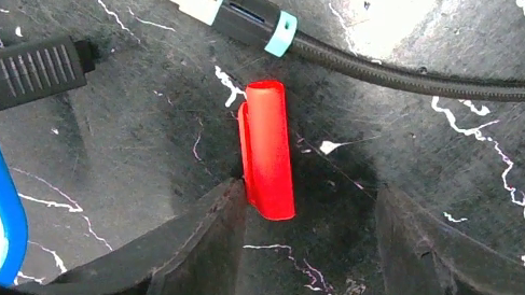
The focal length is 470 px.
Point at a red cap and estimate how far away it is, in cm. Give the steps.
Pixel: (262, 110)
Edge pixels: (259, 82), (271, 218)
Size in pixels = √((271 - 259)² + (218 - 82)²) = 137 px
Real size ≈ 4.2 cm
Distance from the camera = focal length · real size / size in pixels = 470 · 4.2 / 137 = 14.4 cm
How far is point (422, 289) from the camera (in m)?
0.084
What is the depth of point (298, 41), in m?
0.129
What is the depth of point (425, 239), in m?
0.092
